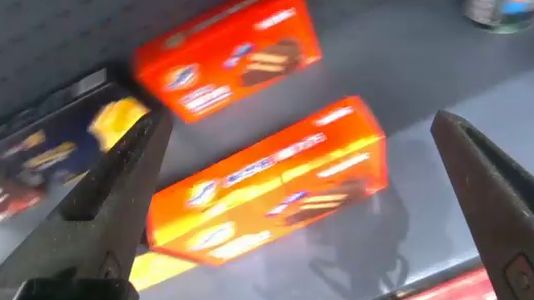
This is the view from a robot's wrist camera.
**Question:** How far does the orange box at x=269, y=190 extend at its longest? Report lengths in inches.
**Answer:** 7.0

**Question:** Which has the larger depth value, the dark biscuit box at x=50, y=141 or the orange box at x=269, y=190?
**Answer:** dark biscuit box

